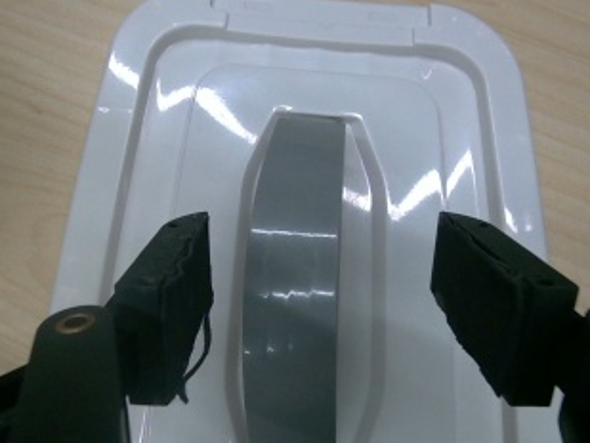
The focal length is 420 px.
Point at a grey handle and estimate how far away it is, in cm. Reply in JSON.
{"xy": [296, 243], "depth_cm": 11.0}
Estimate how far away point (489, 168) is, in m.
0.165
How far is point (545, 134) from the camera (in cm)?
17.6
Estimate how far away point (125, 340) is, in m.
0.069
